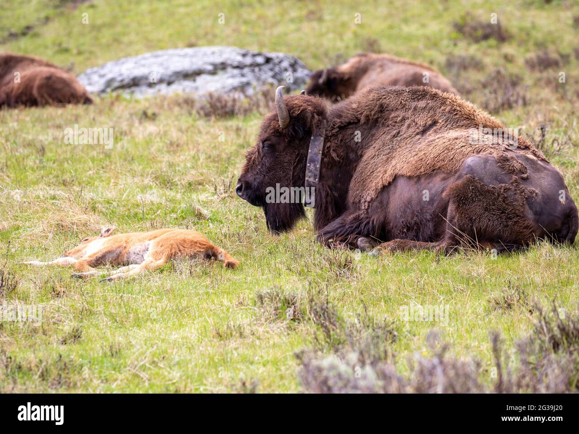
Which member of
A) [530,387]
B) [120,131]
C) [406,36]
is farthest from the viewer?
[406,36]

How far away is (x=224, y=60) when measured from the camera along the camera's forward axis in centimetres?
3397

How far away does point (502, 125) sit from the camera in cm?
1305

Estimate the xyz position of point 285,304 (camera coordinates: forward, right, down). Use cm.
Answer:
(913, -3, 64)

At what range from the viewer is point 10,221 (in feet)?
46.8

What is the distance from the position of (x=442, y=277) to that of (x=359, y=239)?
2.31m

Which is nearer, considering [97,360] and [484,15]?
[97,360]

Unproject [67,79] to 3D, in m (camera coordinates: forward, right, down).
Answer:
(30.36, -5.40, -3.34)

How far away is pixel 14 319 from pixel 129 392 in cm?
210

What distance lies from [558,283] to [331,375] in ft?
14.4

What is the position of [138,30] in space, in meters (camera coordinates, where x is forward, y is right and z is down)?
(50.91, -6.17, -7.62)

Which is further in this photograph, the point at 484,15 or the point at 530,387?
the point at 484,15

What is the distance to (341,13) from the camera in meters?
51.2

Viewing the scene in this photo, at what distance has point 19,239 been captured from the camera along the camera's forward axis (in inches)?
524

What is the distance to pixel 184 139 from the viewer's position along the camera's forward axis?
2028 centimetres

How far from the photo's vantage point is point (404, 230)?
1244 centimetres

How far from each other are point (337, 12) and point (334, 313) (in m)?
43.7

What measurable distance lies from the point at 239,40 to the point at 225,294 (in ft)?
121

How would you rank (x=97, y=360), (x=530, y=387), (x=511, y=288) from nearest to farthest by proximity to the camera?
(x=530, y=387), (x=97, y=360), (x=511, y=288)

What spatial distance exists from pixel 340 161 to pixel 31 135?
9.52m

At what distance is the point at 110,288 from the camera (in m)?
10.3

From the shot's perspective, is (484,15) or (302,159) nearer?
(302,159)

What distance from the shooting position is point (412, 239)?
1237cm
